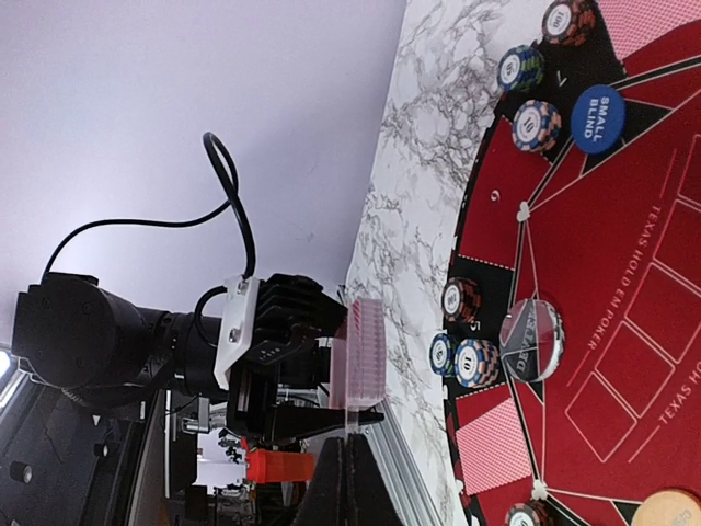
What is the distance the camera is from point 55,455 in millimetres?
2969

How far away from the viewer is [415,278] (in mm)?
458

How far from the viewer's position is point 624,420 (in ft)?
0.515

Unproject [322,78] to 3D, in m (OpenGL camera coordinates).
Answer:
(-0.035, 0.330, -0.635)

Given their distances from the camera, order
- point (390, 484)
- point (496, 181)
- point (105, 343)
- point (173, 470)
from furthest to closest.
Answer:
point (173, 470) → point (390, 484) → point (496, 181) → point (105, 343)

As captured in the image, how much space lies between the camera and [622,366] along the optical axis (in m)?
0.168

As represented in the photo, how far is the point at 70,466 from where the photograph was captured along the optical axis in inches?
124.85

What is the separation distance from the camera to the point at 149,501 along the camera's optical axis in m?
3.779

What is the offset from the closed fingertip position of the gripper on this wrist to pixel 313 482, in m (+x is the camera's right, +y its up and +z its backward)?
(-0.007, 0.005, 0.023)

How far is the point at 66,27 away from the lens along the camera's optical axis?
489 mm

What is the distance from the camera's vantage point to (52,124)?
0.563 metres

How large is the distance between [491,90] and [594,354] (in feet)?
0.864

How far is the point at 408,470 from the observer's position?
0.399 meters

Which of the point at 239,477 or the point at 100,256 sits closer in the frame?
the point at 100,256

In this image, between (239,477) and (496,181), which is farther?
(239,477)

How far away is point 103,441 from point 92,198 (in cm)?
490.4

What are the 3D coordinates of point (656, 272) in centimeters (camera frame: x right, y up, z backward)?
(16.9, -0.7, -15.4)

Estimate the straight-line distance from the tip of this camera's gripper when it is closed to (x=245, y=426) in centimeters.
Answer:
13.5

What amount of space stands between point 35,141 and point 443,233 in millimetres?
780

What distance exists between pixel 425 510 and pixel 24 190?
35.93 inches

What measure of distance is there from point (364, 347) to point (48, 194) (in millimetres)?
771

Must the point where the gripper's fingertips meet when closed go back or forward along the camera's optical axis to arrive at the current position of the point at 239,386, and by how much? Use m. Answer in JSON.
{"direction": "forward", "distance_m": 0.118}

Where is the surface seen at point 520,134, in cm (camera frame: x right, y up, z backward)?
(13.7, 9.6, -25.7)

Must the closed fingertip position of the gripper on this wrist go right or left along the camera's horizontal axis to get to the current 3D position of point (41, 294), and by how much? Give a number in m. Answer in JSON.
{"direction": "left", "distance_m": 0.156}

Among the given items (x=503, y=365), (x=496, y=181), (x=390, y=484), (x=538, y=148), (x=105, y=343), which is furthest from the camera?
(x=390, y=484)

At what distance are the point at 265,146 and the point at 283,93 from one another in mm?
103

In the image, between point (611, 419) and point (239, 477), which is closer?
point (611, 419)
